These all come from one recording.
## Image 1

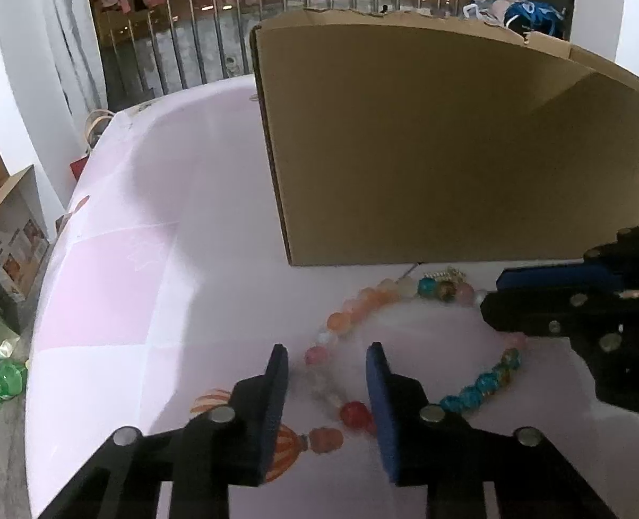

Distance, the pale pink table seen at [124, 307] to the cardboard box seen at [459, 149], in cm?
17.7

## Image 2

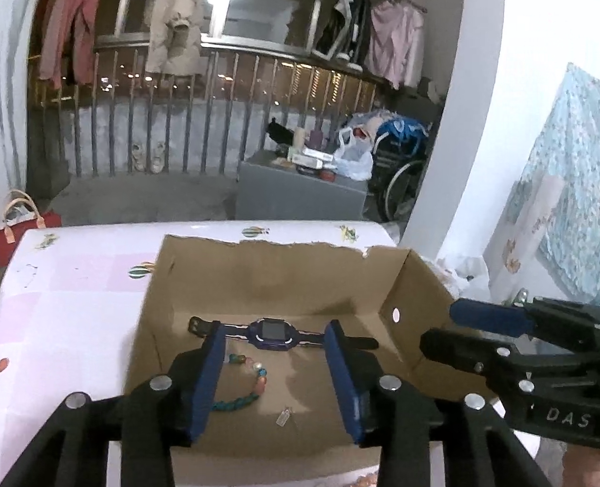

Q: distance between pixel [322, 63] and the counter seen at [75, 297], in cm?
229.8

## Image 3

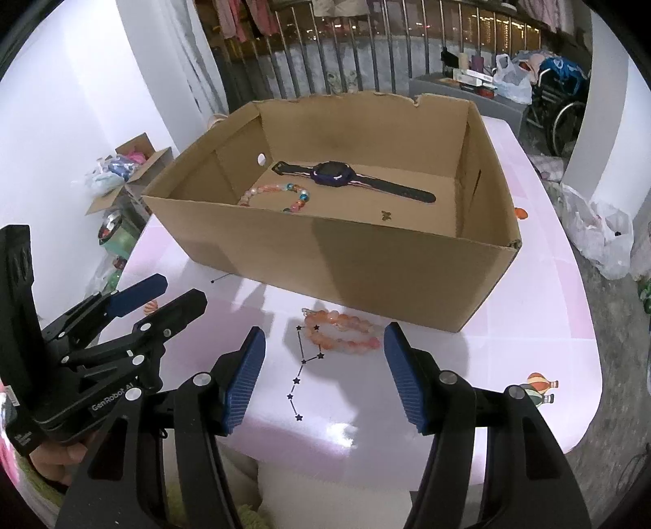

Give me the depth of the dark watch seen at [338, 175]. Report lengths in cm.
29.6

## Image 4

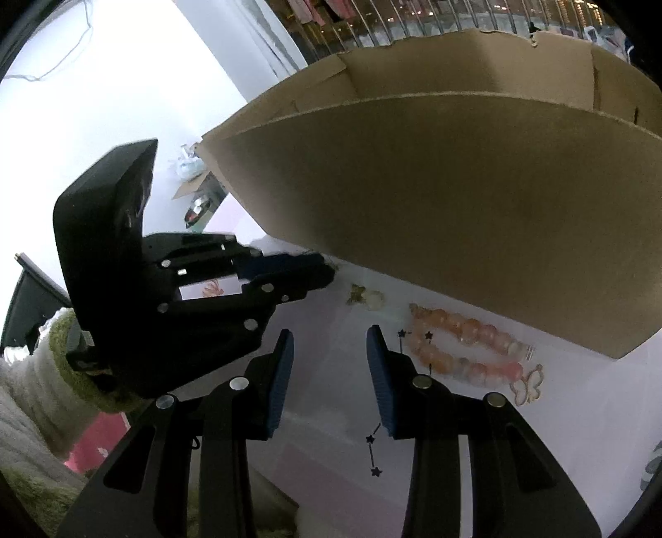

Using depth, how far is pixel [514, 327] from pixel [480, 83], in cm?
23.0

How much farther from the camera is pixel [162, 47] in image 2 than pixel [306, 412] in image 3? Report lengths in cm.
96.3

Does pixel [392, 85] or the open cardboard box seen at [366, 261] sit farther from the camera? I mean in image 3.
pixel [392, 85]

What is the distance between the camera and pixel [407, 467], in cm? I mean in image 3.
13.0

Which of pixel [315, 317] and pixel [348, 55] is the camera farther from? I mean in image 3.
pixel [348, 55]

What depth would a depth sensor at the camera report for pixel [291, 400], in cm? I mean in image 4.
14.5

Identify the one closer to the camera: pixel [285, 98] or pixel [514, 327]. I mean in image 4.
pixel [514, 327]

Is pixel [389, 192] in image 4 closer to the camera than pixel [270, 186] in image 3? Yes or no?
yes

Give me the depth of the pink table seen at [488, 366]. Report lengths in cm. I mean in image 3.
15.6

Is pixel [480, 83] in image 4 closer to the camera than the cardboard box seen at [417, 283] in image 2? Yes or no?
yes

